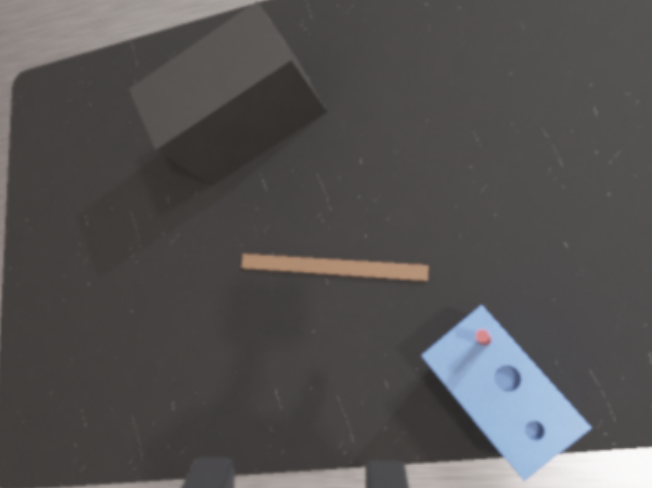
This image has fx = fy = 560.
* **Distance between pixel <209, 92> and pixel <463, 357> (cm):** 21.7 centimeters
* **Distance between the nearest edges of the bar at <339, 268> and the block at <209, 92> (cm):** 6.1 centimeters
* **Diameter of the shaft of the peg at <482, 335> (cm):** 0.6 centimeters
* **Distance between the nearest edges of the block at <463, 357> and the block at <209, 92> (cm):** 18.1 centimeters
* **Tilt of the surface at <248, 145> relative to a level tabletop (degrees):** 90 deg
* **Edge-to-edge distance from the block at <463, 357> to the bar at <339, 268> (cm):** 4.1 centimeters
